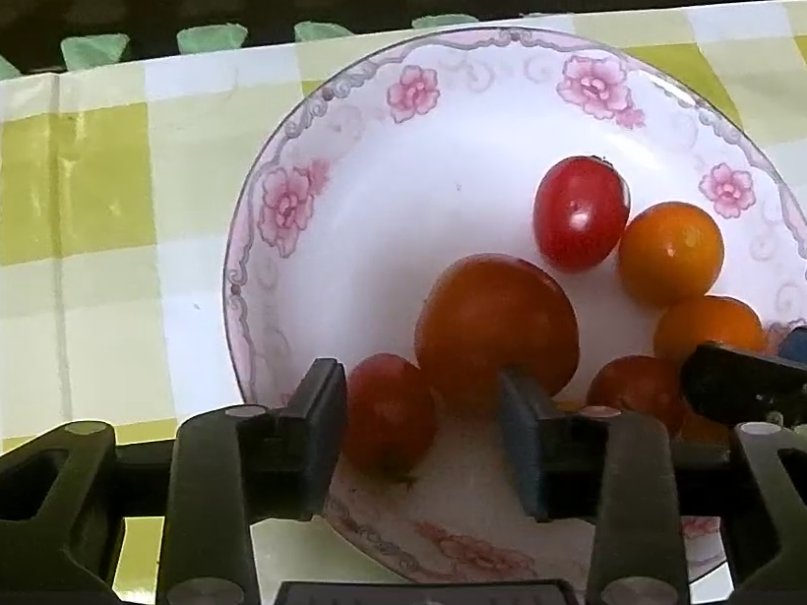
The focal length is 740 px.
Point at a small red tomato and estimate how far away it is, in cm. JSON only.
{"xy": [391, 411], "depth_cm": 17.8}
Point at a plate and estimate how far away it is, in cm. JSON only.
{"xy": [273, 273], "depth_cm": 20.4}
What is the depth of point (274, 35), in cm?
28.4
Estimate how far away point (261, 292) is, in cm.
19.7
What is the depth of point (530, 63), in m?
0.252
